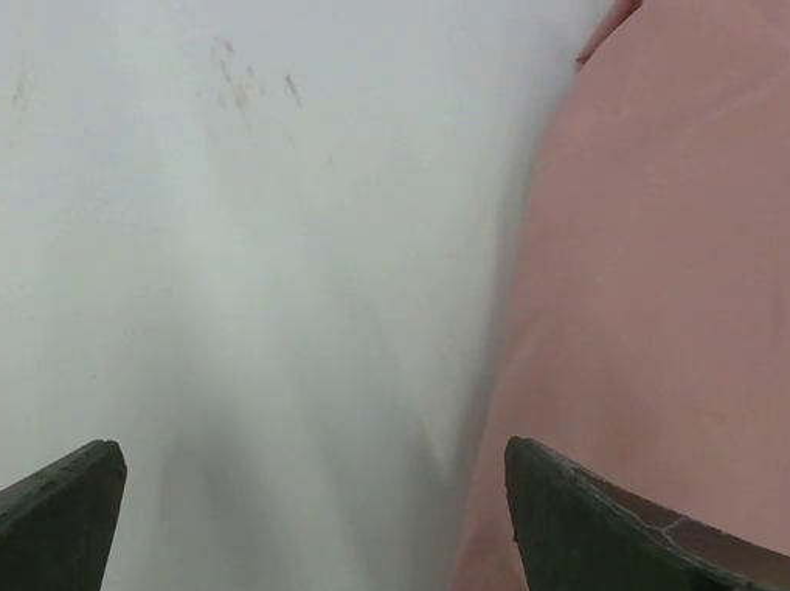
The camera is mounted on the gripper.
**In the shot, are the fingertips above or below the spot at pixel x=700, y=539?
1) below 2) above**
2

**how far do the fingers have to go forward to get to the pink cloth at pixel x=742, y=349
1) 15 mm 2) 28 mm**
2

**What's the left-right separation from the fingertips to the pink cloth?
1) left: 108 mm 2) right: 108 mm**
2

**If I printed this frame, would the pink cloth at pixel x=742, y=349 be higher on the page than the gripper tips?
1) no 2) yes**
2

